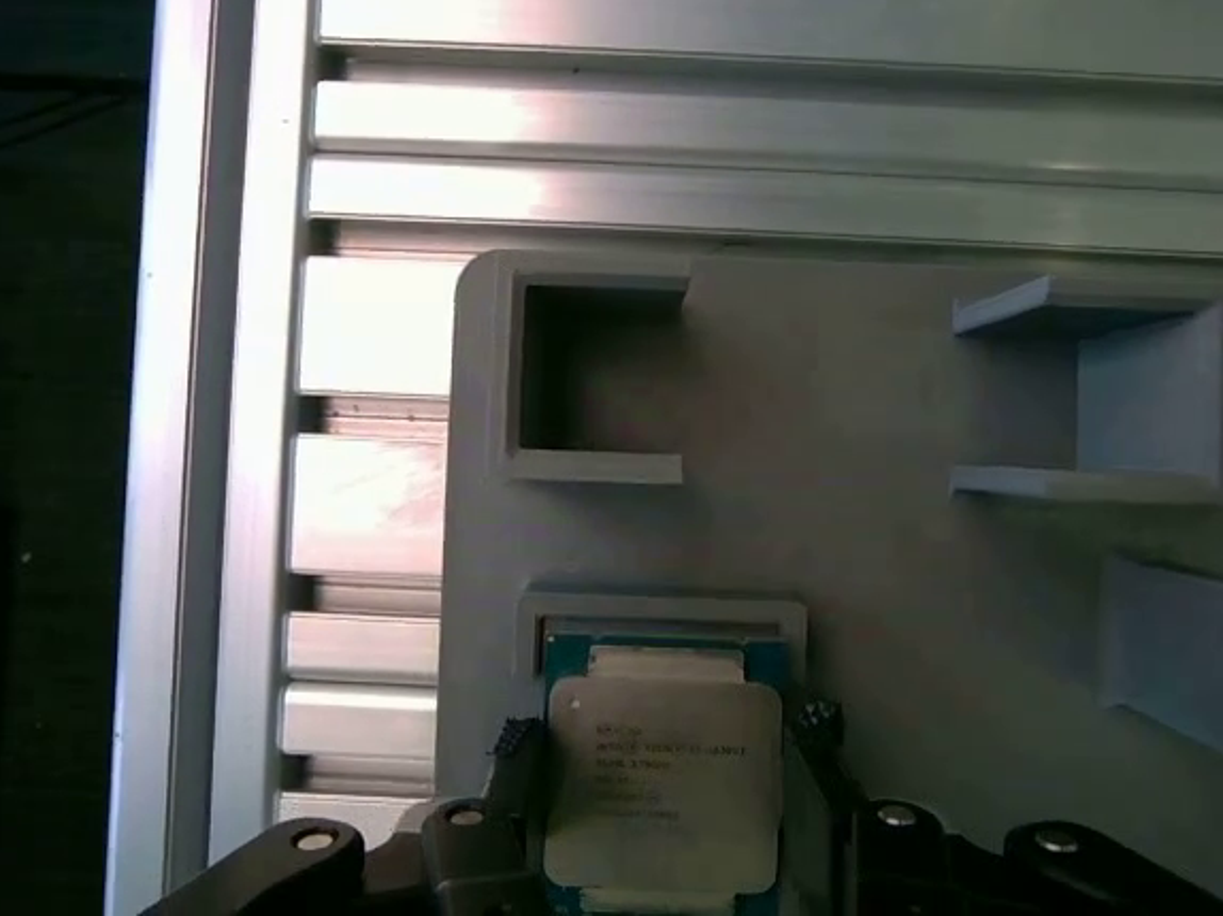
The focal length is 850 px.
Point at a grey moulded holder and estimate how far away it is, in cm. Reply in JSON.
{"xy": [1151, 352], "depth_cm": 15.6}
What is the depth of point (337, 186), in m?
0.19
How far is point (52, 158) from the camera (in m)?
1.04
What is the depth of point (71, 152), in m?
1.04
